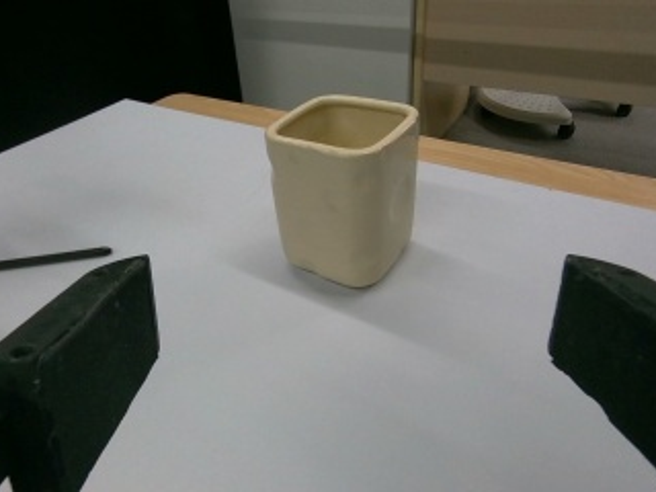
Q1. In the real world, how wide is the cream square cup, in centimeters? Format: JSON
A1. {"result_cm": 9.5}

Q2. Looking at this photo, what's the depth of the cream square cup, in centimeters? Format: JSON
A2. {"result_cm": 24.8}

